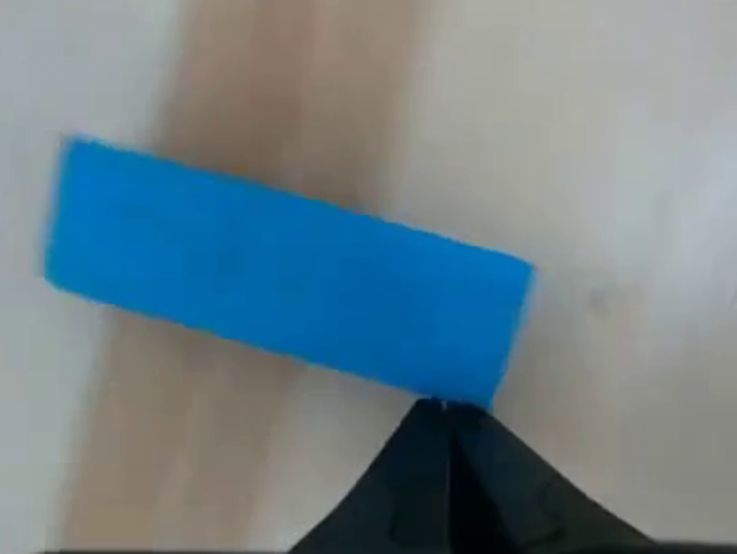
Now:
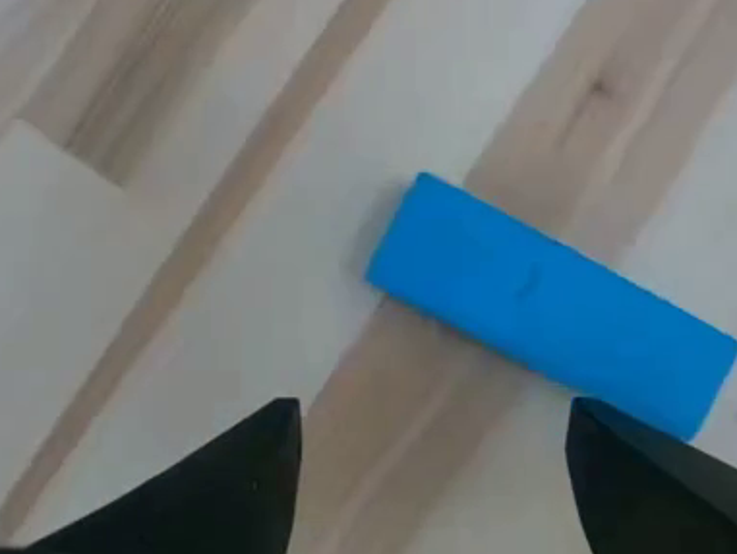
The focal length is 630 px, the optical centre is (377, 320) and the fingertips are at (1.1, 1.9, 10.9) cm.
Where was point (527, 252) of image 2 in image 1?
[219, 213]
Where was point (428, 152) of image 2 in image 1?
[100, 100]
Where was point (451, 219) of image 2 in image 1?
[118, 194]
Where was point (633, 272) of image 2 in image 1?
[397, 185]
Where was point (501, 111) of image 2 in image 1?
[160, 25]
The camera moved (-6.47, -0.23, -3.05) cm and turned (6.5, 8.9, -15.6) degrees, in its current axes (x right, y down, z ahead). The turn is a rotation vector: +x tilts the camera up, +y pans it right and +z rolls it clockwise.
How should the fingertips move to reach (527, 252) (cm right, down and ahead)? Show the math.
Same point in image 1: (219, 213)
Lens distortion: small
Corrected for the turn = (219, 213) rotated by (-6.5, -8.9, 15.6) degrees = (142, 228)
Disparity in x = 142 - 527 = -385 px
Pixels from centre = 142 - 377 = -235 px
Depth = (focal length * move right - pixels from centre * move ahead) / disparity = (630 * (-6.47) - (-235) * (-3.05)) / (-385) = (-4076.1 - 716.75) / (-385) = -4792.85 / (-385) = 12.4 cm
Right of the camera = (x - centre x) * depth / focal length = (527 - 377) * 12.4 / 630 = 3.0 cm
Down from the camera = (y - centre y) * depth / focal length = (252 - 320) * 12.4 / 630 = -1.3 cm
From the fingertips = (right, down, depth) - fingertips = (3.0, -1.3, 12.4) - (1.1, 1.9, 10.9) = (1.9, -3.2, 1.5) cm
Between the fingers? no
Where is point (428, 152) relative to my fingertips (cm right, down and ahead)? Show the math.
Same point in image 1: (100, 100)
Lens distortion: small
Corrected for the turn = (100, 100) rotated by (-6.5, -8.9, 15.6) degrees = (54, 82)
Disparity in x = 54 - 428 = -374 px
Pixels from centre = 54 - 377 = -323 px
Depth = (focal length * move right - pixels from centre * move ahead) / disparity = (630 * (-6.47) - (-323) * (-3.05)) / (-374) = (-4076.1 - 985.15) / (-374) = -5061.25 / (-374) = 13.5 cm
Right of the camera = (x - centre x) * depth / focal length = (428 - 377) * 13.5 / 630 = 1.1 cm
Down from the camera = (y - centre y) * depth / focal length = (152 - 320) * 13.5 / 630 = -3.6 cm
From the fingertips = (right, down, depth) - fingertips = (1.1, -3.6, 13.5) - (1.1, 1.9, 10.9) = (0.0, -5.5, 2.6) cm
Between the fingers? no
